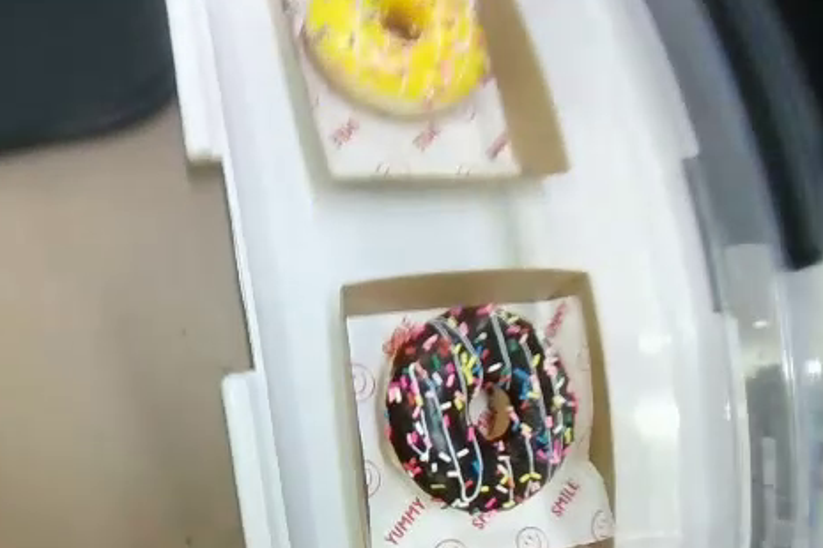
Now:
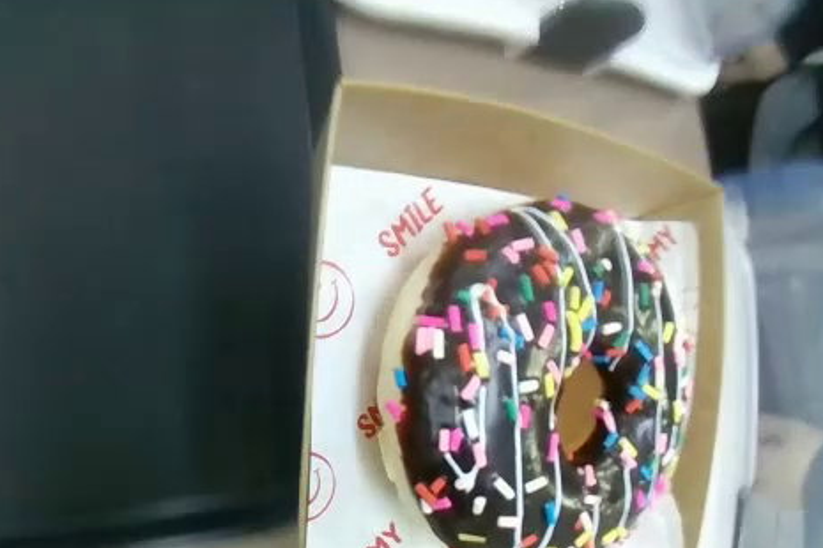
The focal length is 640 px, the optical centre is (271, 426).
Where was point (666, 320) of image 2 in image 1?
moved
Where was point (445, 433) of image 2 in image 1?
moved
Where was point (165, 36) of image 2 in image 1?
out of view
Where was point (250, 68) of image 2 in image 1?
out of view
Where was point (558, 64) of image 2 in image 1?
out of view
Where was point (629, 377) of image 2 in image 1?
moved
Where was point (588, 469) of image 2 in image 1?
moved
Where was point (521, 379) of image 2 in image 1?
moved
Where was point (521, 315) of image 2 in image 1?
moved
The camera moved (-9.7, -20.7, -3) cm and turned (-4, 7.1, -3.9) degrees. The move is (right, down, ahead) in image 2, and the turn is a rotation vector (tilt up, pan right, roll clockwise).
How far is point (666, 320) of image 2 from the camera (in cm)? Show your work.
Match in image 1: it moved, so can't triangulate
Depth by eye ≈ 12.5 cm
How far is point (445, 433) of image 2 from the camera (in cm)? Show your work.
Match in image 1: it moved, so can't triangulate
Depth by eye ≈ 11.4 cm
